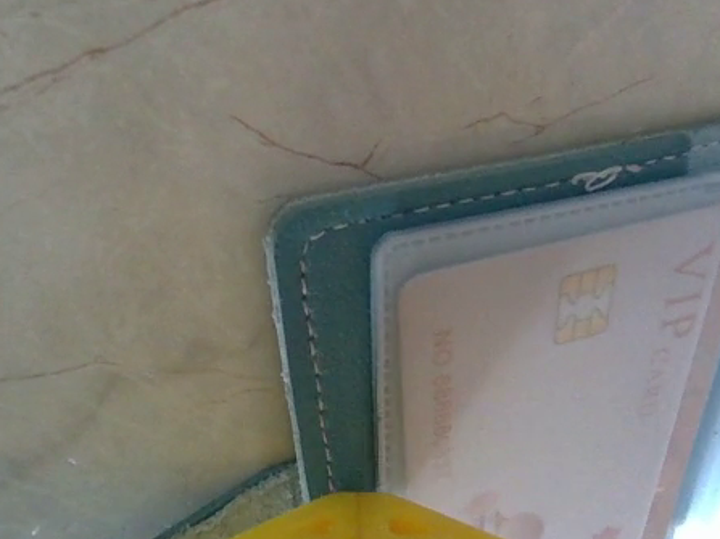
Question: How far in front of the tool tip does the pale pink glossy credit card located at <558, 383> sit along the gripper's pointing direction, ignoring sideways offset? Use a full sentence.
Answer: Only counting the approach direction, the pale pink glossy credit card located at <558, 383> is forward of the fingertip plane by 11 millimeters.

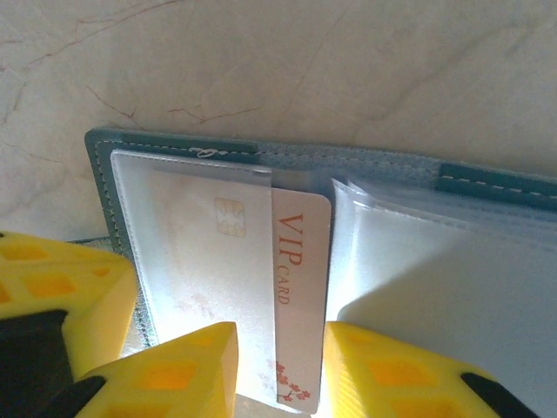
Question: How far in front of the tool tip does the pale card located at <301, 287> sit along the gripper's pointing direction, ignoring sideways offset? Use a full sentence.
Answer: Only counting the approach direction, the pale card located at <301, 287> is forward of the fingertip plane by 8 millimeters.

